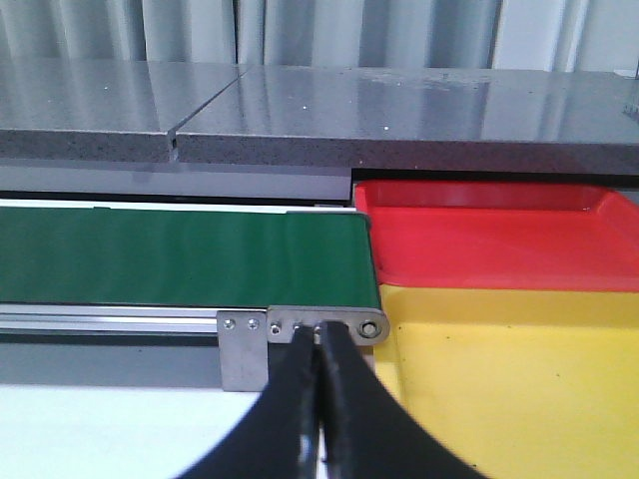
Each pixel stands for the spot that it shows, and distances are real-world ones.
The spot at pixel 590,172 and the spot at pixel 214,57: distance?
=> 89.8 cm
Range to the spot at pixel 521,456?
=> 30.1 cm
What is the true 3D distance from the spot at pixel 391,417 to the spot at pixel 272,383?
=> 2.2 cm
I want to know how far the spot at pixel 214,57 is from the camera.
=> 119.3 cm
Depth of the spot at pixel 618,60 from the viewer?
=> 112.2 cm
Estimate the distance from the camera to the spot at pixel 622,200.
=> 58.5 cm
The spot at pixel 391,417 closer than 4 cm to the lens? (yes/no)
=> No
